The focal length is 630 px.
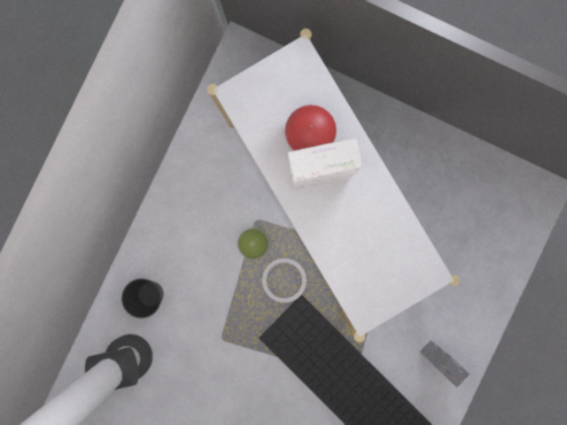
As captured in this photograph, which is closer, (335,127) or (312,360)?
(335,127)

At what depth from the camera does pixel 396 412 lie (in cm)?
131.8

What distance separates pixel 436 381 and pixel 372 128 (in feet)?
1.83

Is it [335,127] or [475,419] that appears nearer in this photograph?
[335,127]

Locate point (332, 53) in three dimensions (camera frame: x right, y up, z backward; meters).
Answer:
(0.098, 0.317, -1.249)

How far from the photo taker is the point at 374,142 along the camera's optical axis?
135.2cm

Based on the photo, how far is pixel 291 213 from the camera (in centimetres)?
101.9

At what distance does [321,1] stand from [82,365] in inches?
35.40

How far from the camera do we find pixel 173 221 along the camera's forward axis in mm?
1355

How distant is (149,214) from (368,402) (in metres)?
0.61

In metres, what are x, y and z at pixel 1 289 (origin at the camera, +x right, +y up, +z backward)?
(-0.435, -0.118, -0.965)

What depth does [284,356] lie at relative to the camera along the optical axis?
132.8cm

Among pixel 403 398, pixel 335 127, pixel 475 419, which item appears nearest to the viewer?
pixel 335 127

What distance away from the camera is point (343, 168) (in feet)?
2.70

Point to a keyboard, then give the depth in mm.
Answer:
(336, 369), 1322 mm

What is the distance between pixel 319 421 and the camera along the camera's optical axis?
1.34 m

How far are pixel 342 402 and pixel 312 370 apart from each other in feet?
0.30

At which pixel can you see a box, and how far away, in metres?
(445, 363), 1.160 metres

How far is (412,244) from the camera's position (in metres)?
1.01
